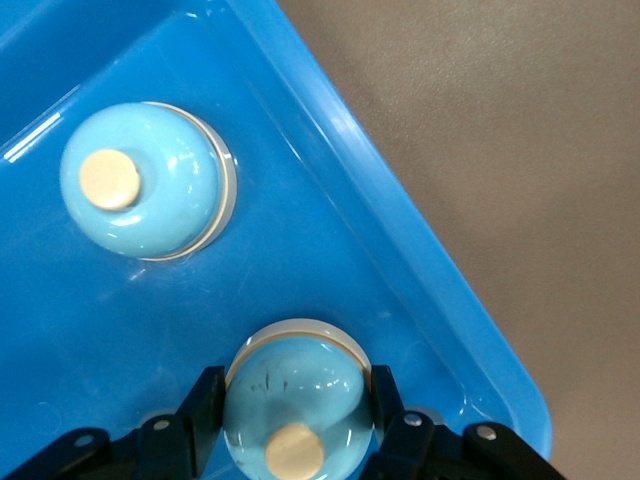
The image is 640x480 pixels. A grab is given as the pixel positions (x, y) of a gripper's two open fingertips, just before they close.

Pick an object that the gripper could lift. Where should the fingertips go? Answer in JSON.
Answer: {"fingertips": [[156, 283], [164, 80]]}

